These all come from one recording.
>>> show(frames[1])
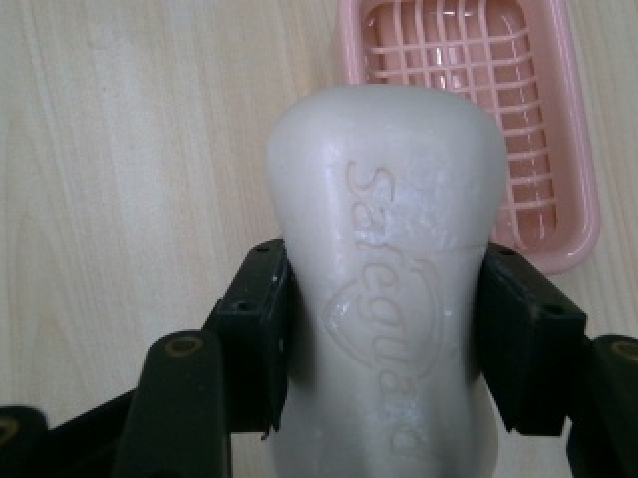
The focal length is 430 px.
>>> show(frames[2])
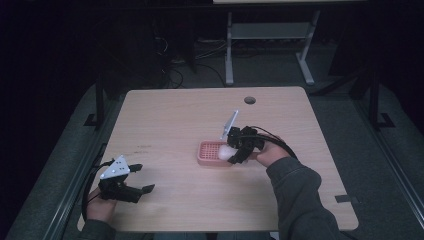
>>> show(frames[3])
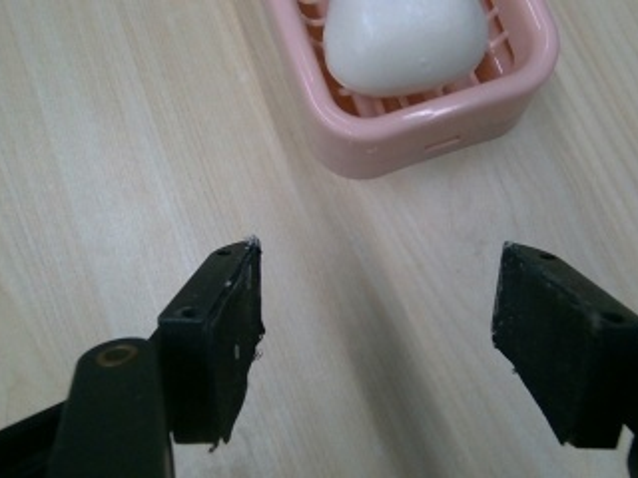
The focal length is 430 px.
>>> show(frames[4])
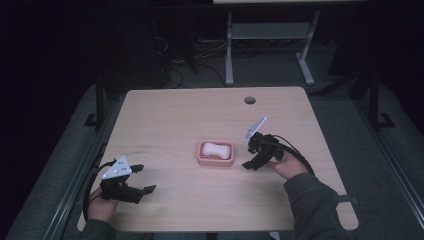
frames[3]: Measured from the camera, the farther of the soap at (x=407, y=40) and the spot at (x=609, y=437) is the soap at (x=407, y=40).
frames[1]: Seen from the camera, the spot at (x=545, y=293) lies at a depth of 6.8 centimeters.
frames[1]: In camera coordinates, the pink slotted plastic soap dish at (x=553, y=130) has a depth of 16.0 centimeters.
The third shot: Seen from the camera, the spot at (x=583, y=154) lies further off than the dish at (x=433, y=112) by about 2.8 centimeters.
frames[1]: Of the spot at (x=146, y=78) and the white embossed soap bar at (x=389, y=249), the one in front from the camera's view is the white embossed soap bar at (x=389, y=249).
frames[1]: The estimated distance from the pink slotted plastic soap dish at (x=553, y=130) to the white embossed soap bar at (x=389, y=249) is 12.7 centimeters.
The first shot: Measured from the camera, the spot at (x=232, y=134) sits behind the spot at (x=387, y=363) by 11.7 centimeters.
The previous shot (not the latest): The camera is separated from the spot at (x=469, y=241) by 15.9 centimeters.
